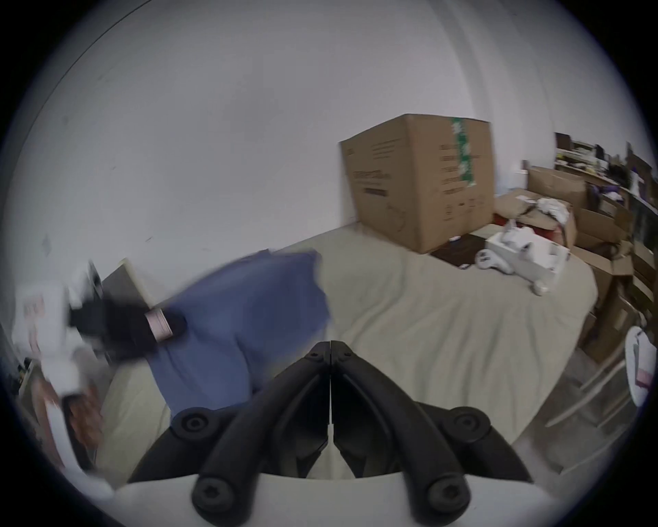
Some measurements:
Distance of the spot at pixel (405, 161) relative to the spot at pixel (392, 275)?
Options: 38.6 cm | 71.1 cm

38.6 cm

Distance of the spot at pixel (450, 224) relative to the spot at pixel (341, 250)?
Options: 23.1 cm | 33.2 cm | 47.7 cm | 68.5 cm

47.7 cm

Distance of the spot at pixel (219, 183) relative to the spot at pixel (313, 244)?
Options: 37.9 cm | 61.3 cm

61.3 cm

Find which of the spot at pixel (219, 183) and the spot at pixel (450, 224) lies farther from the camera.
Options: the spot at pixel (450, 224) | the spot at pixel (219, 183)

the spot at pixel (219, 183)

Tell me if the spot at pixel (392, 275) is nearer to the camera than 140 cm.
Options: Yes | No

Yes

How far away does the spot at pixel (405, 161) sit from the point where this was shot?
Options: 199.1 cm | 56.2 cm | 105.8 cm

56.2 cm

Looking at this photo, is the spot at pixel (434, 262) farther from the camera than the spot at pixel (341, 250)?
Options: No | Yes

No

